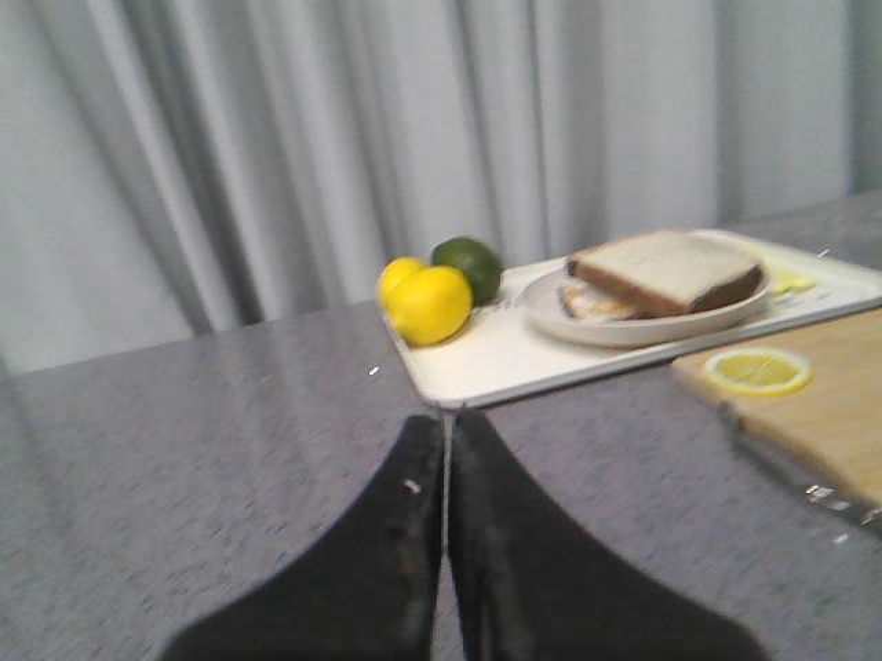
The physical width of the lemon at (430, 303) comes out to 3.0 inches.
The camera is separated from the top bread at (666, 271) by 19.7 inches.
